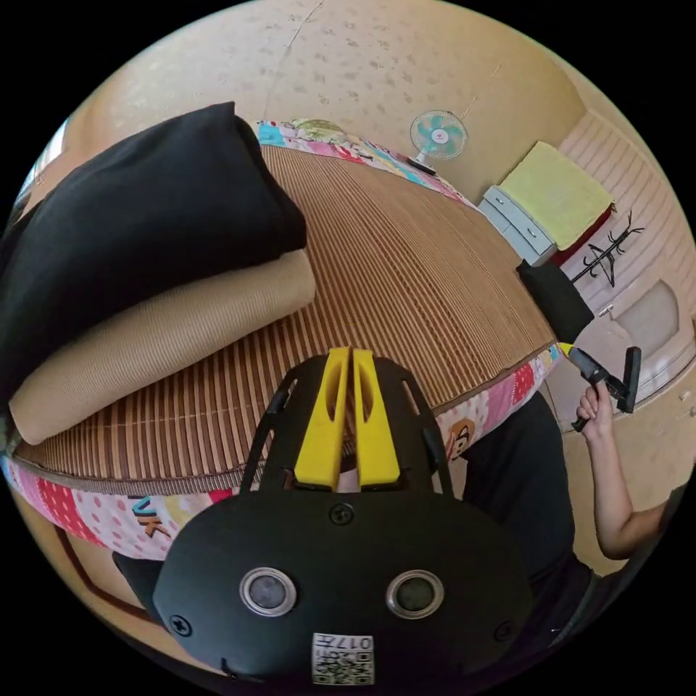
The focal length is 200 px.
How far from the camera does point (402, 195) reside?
1.816 feet

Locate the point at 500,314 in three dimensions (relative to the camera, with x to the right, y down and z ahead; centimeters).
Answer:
(35.6, -9.6, 40.1)

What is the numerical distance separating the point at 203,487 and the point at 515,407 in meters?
0.490

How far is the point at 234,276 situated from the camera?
0.119 meters

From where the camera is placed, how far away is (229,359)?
0.528ft

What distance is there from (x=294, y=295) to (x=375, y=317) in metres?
0.122

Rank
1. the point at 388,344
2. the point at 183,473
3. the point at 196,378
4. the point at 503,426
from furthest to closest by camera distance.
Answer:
1. the point at 503,426
2. the point at 388,344
3. the point at 196,378
4. the point at 183,473

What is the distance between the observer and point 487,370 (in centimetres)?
27.9

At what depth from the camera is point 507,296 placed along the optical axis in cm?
48.4

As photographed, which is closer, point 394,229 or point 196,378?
point 196,378

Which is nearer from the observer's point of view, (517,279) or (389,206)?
(389,206)

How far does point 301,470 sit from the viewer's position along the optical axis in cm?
6.2

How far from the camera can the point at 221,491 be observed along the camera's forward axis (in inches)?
4.53

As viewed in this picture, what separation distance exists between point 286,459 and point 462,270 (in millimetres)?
517

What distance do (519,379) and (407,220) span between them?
458 millimetres

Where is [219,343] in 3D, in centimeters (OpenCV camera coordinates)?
(-8.9, -0.8, 12.3)

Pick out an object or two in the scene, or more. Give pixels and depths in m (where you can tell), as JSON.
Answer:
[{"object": "folded beige garment", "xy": [166, 341], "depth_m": 0.095}, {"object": "folded black pants", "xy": [146, 217]}, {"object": "coat rack", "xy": [605, 254]}]

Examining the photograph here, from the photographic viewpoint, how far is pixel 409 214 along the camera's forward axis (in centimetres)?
47.5
